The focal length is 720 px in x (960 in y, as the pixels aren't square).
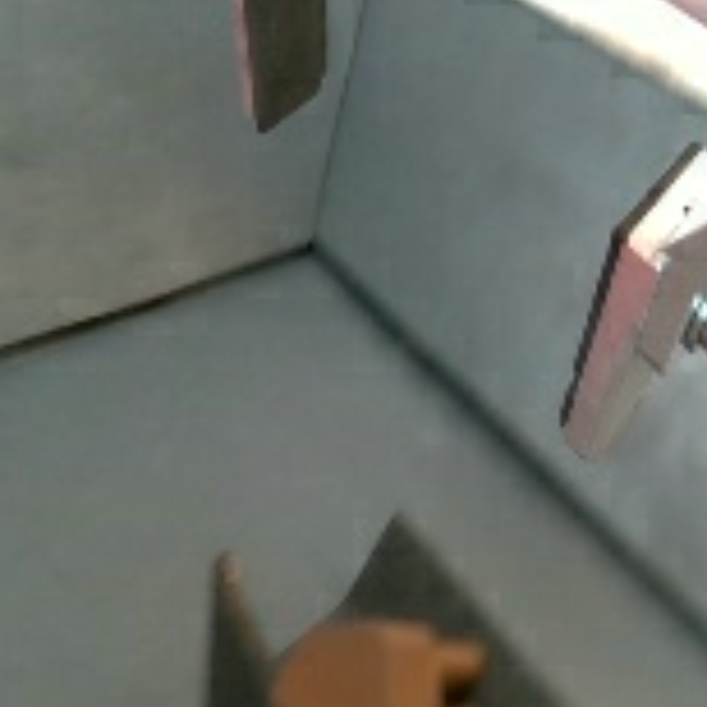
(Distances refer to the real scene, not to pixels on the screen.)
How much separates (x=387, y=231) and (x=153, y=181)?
159mm

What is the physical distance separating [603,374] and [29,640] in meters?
0.267

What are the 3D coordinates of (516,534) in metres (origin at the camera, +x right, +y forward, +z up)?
(0.090, 0.391, -0.075)

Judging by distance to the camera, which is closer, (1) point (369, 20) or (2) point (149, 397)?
(2) point (149, 397)

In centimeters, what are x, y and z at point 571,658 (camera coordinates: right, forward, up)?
(10.6, 34.2, -11.1)

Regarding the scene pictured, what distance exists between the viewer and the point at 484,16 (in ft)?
1.724

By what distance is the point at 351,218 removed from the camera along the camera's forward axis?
20.65 inches

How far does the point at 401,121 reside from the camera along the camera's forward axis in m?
0.529

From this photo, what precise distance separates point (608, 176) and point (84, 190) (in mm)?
322

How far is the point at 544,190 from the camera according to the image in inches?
18.42

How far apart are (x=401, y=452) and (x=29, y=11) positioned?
0.949ft

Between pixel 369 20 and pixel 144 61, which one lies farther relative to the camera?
pixel 369 20

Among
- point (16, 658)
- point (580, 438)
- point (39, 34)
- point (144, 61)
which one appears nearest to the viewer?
point (580, 438)

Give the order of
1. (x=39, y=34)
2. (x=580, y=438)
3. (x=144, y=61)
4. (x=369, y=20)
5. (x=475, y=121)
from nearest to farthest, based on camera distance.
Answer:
(x=580, y=438)
(x=39, y=34)
(x=144, y=61)
(x=475, y=121)
(x=369, y=20)

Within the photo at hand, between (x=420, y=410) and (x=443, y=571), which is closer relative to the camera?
(x=443, y=571)

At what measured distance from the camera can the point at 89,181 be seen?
17.13 inches

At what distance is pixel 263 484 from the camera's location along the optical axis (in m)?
0.380

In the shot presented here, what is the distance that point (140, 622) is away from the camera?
0.313m

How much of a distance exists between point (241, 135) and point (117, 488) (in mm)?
221

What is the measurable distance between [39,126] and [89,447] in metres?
0.150

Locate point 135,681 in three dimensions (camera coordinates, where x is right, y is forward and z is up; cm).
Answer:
(-8.9, 29.5, -10.1)

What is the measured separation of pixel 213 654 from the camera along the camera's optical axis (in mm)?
263

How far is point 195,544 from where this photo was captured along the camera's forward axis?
0.346m
